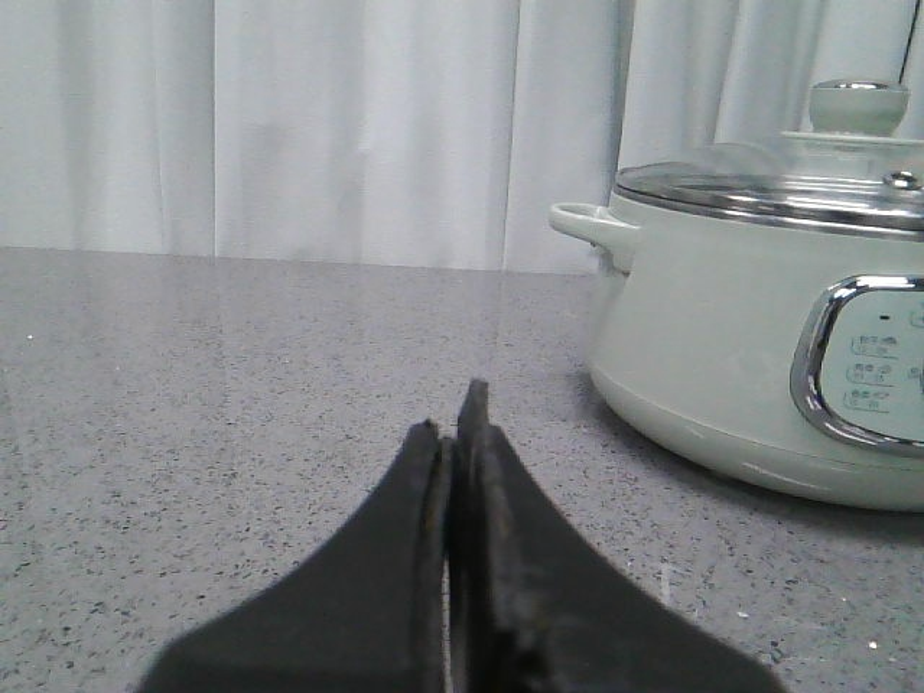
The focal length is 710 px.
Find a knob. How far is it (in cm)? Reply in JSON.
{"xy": [855, 107], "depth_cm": 36.2}
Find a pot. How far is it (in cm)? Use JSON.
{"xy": [755, 342], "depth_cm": 30.8}
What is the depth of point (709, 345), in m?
0.322
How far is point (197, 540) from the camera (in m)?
0.283
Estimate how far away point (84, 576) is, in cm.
26.0
